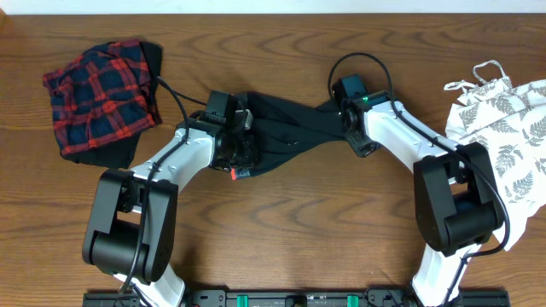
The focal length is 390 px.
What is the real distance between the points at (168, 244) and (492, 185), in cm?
41.9
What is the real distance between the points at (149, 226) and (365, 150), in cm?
52.8
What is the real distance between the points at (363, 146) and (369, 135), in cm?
18.5
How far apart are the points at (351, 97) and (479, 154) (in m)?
0.298
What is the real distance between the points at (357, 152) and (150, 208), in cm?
51.8
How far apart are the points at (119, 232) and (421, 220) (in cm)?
39.5
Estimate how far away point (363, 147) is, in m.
0.851
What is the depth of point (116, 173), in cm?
47.9
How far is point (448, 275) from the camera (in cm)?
58.3
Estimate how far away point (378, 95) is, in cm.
68.8
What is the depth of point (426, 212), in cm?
50.9
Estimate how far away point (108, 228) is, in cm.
46.6
